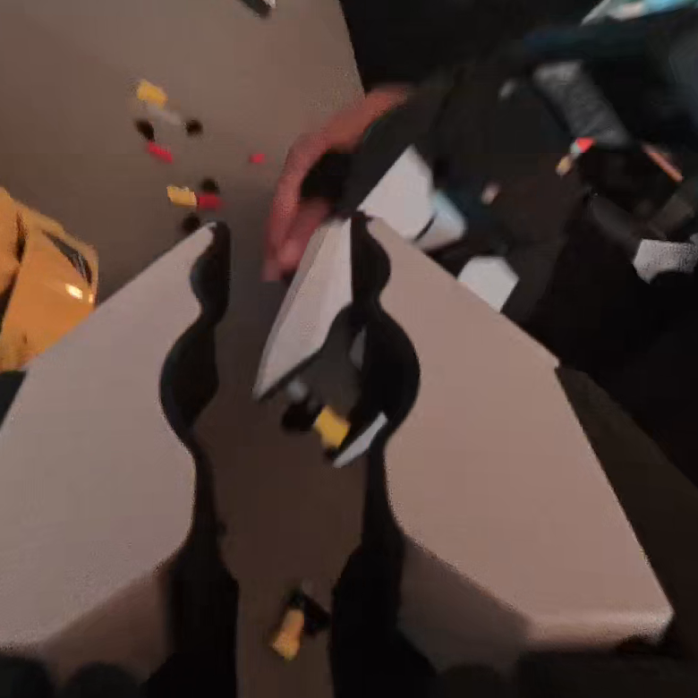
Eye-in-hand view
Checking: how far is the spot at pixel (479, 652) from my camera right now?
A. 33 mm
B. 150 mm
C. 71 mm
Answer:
C
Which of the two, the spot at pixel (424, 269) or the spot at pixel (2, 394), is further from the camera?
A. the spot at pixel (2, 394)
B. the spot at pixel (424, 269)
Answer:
B
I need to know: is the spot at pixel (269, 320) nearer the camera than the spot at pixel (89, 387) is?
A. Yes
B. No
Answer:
B
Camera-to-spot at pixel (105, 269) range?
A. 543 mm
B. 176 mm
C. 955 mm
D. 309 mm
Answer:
D
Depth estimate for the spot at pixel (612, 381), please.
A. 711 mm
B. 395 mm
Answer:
B
